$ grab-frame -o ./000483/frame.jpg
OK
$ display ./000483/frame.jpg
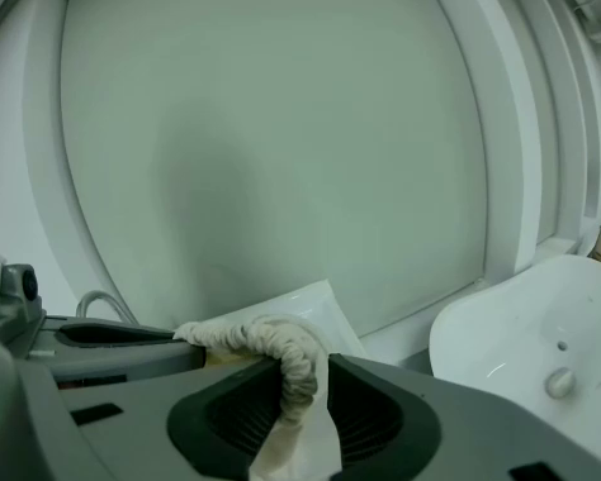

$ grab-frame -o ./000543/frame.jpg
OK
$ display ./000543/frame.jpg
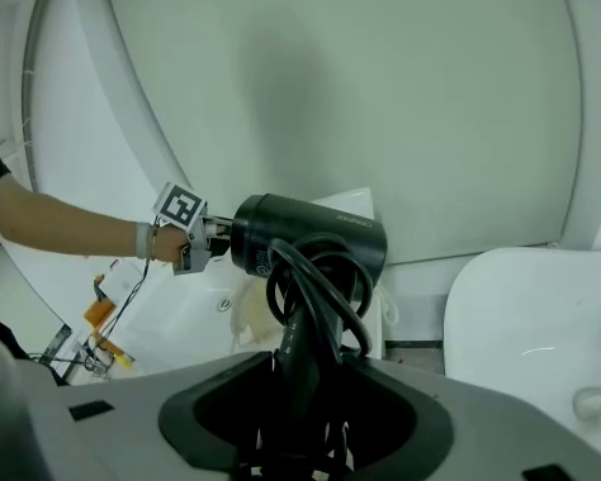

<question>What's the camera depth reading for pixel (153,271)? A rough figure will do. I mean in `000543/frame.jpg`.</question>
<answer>The distance from the camera to pixel (153,271) is 0.84 meters.</answer>
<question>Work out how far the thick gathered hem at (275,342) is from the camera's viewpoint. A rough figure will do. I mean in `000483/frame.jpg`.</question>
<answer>In camera coordinates, the thick gathered hem at (275,342) has a depth of 0.09 meters.</answer>
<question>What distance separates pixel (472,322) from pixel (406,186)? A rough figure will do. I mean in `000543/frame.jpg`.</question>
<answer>Measured in 3D, the distance from pixel (472,322) to pixel (406,186) is 0.43 meters.</answer>
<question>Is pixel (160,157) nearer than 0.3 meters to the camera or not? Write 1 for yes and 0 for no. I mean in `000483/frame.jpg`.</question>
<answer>0</answer>
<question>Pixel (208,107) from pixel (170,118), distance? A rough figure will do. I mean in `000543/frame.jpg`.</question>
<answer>The segment joining pixel (208,107) and pixel (170,118) has a length of 0.22 meters.</answer>
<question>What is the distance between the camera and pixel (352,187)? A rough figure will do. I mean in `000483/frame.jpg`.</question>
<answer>The depth at pixel (352,187) is 0.56 meters.</answer>
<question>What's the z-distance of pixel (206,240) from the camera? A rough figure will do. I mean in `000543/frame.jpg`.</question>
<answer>The depth at pixel (206,240) is 0.33 meters.</answer>
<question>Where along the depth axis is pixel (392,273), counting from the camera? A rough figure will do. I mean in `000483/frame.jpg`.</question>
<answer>Pixel (392,273) appears at a camera distance of 0.65 meters.</answer>
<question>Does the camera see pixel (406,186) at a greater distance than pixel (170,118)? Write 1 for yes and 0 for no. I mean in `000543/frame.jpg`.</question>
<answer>0</answer>
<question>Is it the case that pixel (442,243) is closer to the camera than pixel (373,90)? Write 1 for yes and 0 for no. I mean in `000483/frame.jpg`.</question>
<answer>0</answer>
